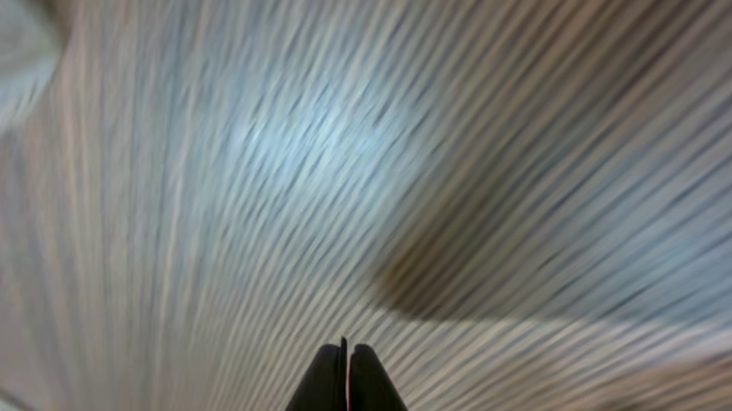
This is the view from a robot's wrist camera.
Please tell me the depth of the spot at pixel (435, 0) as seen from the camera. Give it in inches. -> The spot at pixel (435, 0) sits about 2.4 inches away.
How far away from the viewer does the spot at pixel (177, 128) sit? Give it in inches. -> That's 3.6 inches.
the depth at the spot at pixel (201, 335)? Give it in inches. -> That's 5.5 inches.
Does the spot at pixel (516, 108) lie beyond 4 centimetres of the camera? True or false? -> True.
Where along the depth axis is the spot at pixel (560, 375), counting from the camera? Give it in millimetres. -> 99 millimetres.
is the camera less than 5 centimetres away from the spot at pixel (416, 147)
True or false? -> False.
